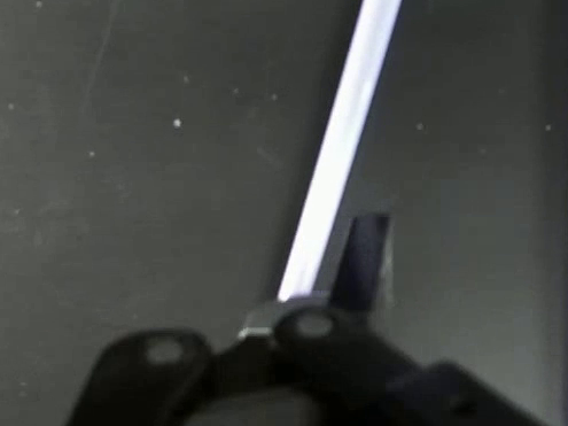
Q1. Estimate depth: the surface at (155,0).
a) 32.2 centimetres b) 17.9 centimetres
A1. b) 17.9 centimetres

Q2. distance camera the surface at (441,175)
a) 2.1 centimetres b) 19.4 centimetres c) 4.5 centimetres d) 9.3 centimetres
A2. b) 19.4 centimetres

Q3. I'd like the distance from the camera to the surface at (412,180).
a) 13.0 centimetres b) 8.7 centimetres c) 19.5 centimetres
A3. c) 19.5 centimetres

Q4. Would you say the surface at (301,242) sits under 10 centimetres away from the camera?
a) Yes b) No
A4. b) No

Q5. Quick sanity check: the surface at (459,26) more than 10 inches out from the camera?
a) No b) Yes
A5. a) No

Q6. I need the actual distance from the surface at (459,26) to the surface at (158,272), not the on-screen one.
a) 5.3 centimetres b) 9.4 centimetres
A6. b) 9.4 centimetres

